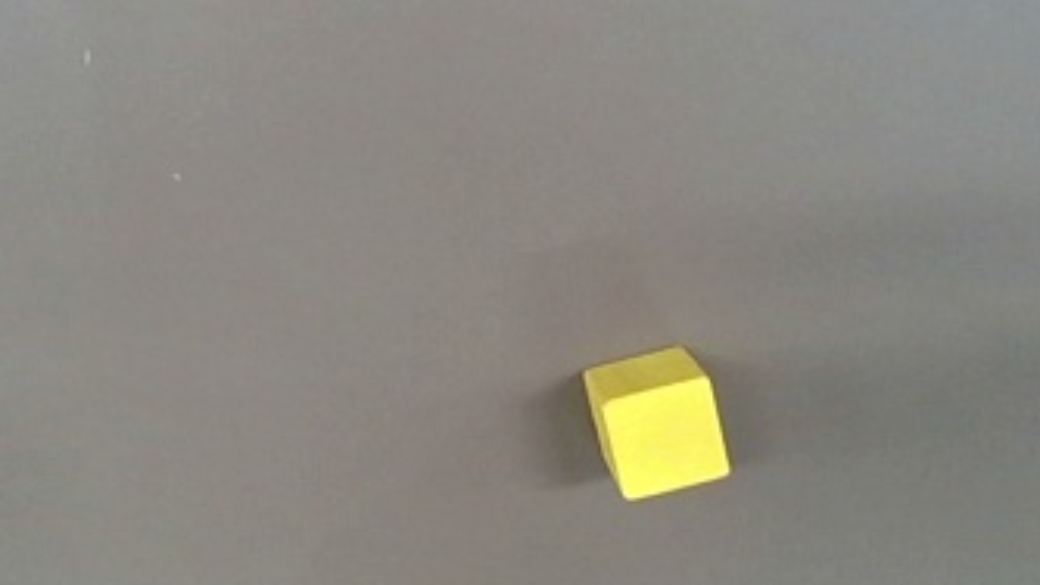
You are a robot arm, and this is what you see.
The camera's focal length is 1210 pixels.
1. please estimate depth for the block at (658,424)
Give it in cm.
The range from the camera to the block at (658,424) is 53.7 cm.
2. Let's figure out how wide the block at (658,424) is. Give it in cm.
Width-wise, the block at (658,424) comes in at 5.6 cm.
